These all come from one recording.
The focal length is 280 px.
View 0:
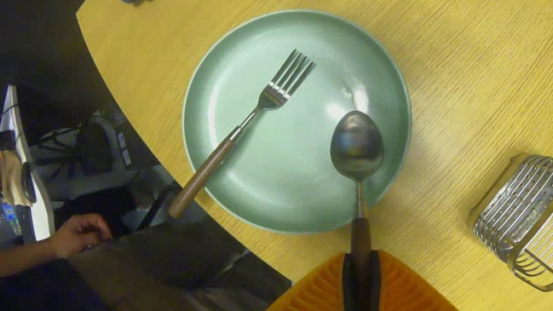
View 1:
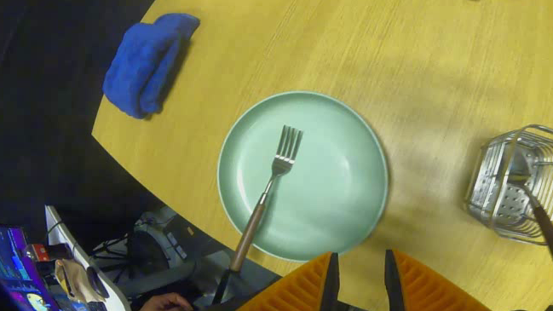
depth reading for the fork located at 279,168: 332 mm
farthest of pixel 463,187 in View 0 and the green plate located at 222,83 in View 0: the green plate located at 222,83 in View 0
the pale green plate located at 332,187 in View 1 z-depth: 308 mm
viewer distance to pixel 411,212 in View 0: 229 mm
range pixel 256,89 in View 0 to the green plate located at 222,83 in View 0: 38 mm
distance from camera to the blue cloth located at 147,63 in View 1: 390 mm
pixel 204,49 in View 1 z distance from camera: 428 mm
